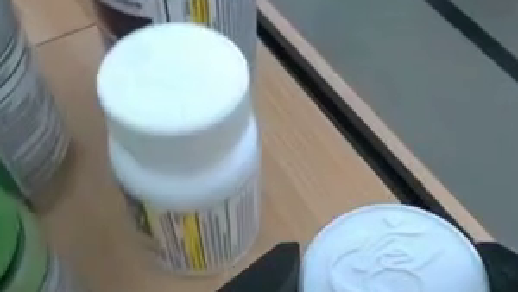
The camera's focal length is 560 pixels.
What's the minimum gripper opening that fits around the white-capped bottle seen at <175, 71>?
4.6 centimeters
